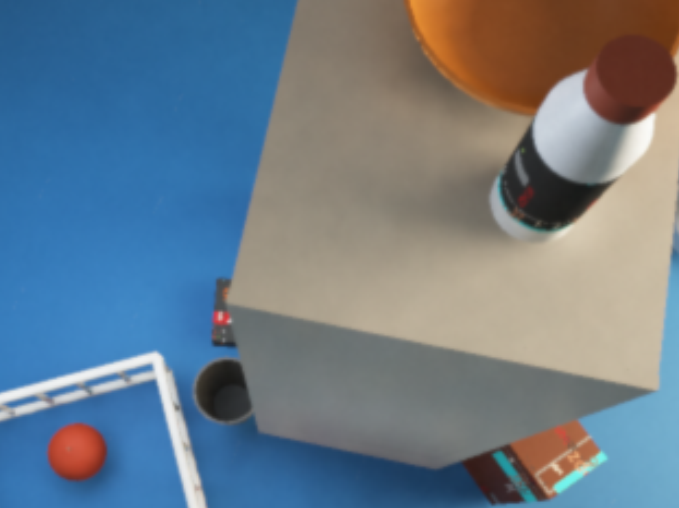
Which object has the greater depth, the cup at pixel column 223, row 391 or pixel column 566, row 234? Answer: The cup at pixel column 223, row 391
The cup at pixel column 223, row 391 from pixel column 525, row 184, distance? I need it in centimetres. A rough figure will do. Answer: Approx. 63 cm
Distance between pixel column 542, row 171 and pixel column 544, row 437 please
I need it in centimetres. A rough figure will do. Answer: Approx. 45 cm
Give me the range from the camera to pixel column 525, row 184. I need it in centimetres. A rough figure will do. Answer: Approx. 37 cm
Compute the depth of pixel column 544, row 437 in camera coordinates. I need it in centimetres. A rough figure will do. Answer: Approx. 73 cm
Please tell me the depth of pixel column 542, row 247 as seen from the camera. I need it in centimetres. A rough figure will do. Answer: Approx. 41 cm
Determine whether pixel column 439, row 232 or pixel column 542, row 171 is closer to the camera. Answer: Pixel column 542, row 171
